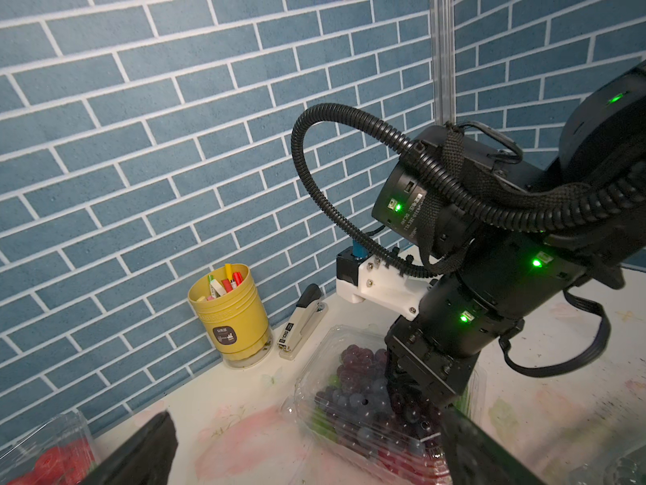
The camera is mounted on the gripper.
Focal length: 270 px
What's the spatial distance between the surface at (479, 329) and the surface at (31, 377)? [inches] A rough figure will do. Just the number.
25
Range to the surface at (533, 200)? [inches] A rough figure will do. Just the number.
5
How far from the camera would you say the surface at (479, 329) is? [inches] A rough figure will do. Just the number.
7
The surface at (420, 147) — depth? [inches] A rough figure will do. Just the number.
6
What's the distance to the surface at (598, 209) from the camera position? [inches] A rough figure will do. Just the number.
5
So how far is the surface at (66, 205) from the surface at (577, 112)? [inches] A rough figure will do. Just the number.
23
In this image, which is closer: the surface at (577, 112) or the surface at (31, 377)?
surface at (577, 112)
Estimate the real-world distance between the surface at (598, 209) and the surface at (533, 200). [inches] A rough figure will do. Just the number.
1
